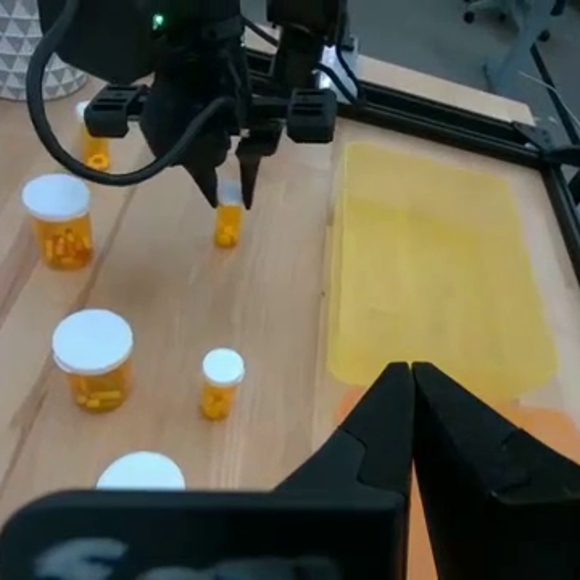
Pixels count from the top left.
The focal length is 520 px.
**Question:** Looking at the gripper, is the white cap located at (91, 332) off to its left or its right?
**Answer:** Left.

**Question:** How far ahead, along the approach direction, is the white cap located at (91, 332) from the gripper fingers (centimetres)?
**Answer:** About 19.7 cm.

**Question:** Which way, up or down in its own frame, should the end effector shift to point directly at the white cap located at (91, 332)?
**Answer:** Down.

